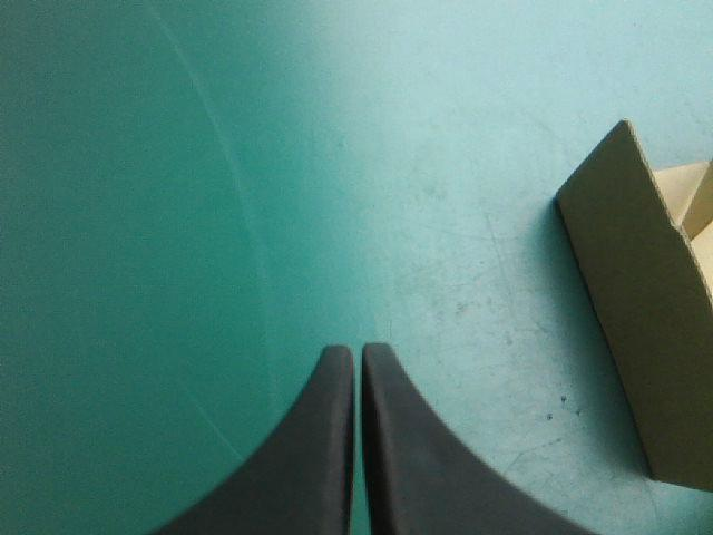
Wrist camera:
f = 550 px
distance from camera to pixel (557, 389): 13.1 in
farther item, the box at (652, 323) vs pixel (323, 282): Pixel (323, 282)
pixel (349, 371) distance from lens: 4.0 in
pixel (87, 399) depth from viewpoint: 13.7 in
pixel (360, 502) z distance from camera: 12.6 in
line length the box at (652, 323) to pixel (323, 282): 7.5 in
pixel (35, 67) z-depth: 16.8 in
pixel (529, 31) camera range: 16.1 in
